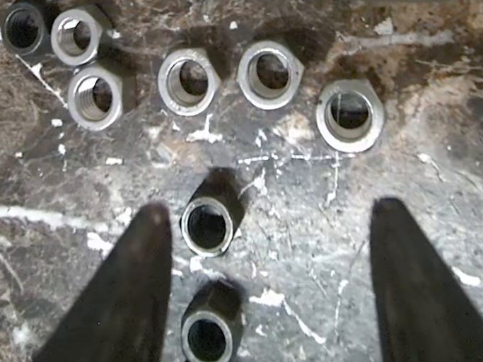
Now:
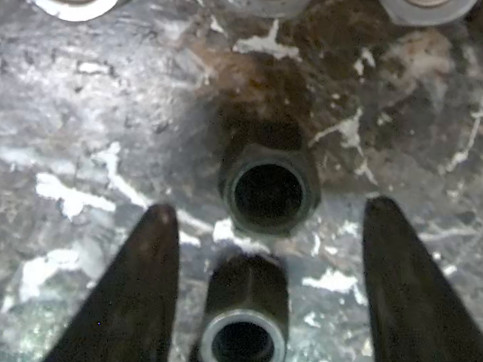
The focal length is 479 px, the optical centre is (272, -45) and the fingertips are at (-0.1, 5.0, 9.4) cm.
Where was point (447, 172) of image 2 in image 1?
[325, 208]
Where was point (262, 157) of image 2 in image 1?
[199, 202]
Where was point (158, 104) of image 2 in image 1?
[149, 180]
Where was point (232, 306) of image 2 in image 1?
[196, 309]
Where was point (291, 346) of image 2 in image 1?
[247, 350]
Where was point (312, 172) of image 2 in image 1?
[237, 214]
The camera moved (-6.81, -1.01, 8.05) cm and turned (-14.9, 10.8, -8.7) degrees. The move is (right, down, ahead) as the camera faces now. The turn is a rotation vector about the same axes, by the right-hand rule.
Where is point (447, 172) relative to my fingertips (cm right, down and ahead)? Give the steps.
Match in image 1: (325, 208)
Lens distortion: small
Corrected for the turn = (325, 208) rotated by (14.9, -10.8, 8.7) degrees = (207, 64)
Shift in x = 207 − 447 = -240 px
Pixels from centre = 207 − 272 = -65 px
Depth = (focal length × move right − pixels from centre × move ahead) / shift = (479 × (-6.81) − (-65) × 8.05) / (-240) = (-3261.99 − (-523.25)) / (-240) = -2738.74 / (-240) = 11.4 cm
Right of the camera ≈ 4.2 cm
Down from the camera ≈ 4.8 cm
From the fingertips = (right, down, depth) − fingertips = (4.2, 4.8, 11.4) − (-0.1, 5.0, 9.4) = (4.3, -0.2, 2.0) cm
Would closing now pinch that exact spot? no
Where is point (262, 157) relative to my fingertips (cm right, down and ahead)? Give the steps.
Match in image 1: (199, 202)
Lens distortion: small
Corrected for the turn = (199, 202) rotated by (14.9, -10.8, 8.7) degrees = (87, 49)
Shift in x = 87 − 262 = -175 px
Pixels from centre = 87 − 272 = -185 px
Depth = (focal length × move right − pixels from centre × move ahead) / shift = (479 × (-6.81) − (-185) × 8.05) / (-175) = (-3261.99 − (-1489.25)) / (-175) = -1772.74 / (-175) = 10.1 cm
Right of the camera ≈ -0.2 cm
Down from the camera ≈ 4.0 cm
From the fingertips = (right, down, depth) − fingertips = (-0.2, 4.0, 10.1) − (-0.1, 5.0, 9.4) = (-0.1, -1.0, 0.7) cm
Would closing now pinch that exact spot? maybe
